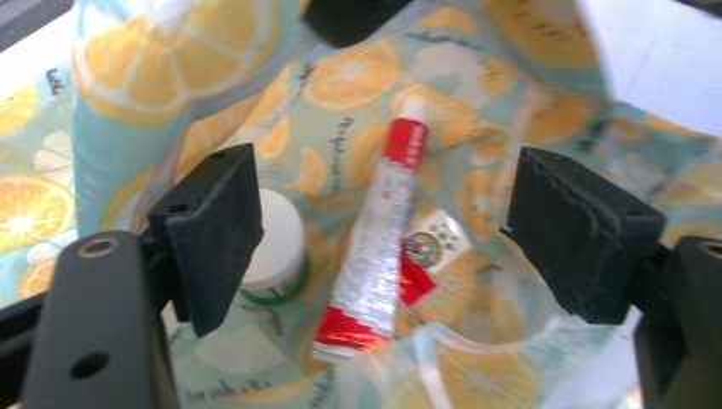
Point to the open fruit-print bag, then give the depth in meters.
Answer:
(137,69), 0.073 meters

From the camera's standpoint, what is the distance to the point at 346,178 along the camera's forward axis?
0.673ft

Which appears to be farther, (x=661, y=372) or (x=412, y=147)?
(x=412, y=147)

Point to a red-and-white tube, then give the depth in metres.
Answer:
[373, 246], 0.168 metres

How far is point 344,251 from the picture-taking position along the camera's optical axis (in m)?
0.187

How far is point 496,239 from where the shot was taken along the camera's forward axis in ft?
0.646

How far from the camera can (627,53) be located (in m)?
0.284

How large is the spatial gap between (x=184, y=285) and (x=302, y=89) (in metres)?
0.181

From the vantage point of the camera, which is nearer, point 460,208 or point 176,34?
point 176,34

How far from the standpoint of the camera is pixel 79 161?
3.13 inches

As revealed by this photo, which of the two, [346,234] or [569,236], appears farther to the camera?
[346,234]

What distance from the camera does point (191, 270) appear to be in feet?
0.248

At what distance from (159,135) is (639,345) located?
11.1 centimetres

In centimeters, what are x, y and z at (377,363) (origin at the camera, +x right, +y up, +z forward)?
(0.7, -6.8, 15.8)

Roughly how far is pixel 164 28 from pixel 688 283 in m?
0.110

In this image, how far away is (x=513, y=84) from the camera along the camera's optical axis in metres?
0.218

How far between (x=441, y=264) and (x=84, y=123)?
0.149 meters

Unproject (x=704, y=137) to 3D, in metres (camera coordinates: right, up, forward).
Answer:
(0.193, 0.038, 0.207)

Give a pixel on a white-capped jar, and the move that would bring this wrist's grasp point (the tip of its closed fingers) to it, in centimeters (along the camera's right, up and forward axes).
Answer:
[276, 246], offset (-3.8, -2.1, 4.0)

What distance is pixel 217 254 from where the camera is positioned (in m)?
0.084
